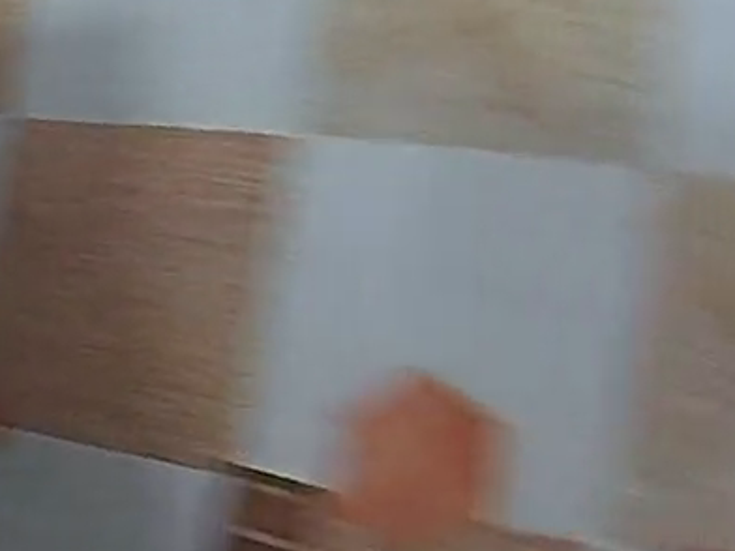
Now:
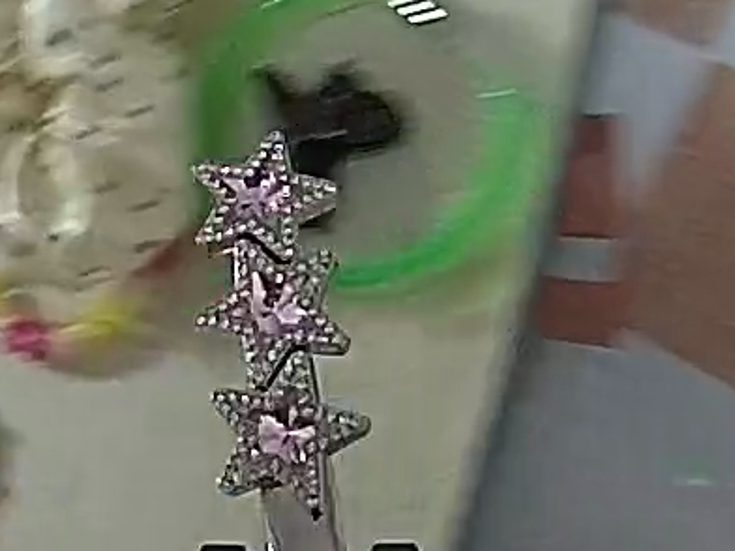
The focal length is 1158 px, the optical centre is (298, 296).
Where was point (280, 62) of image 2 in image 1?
out of view
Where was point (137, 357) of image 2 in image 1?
out of view
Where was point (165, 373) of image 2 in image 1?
out of view
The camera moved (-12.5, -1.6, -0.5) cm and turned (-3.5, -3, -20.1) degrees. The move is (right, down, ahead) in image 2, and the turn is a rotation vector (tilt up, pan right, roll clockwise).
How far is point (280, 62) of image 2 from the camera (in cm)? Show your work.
Match in image 1: out of view, so can't triangulate
Estimated depth ≈ 27.4 cm
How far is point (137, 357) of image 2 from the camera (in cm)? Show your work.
Match in image 1: out of view, so can't triangulate
Estimated depth ≈ 27.8 cm
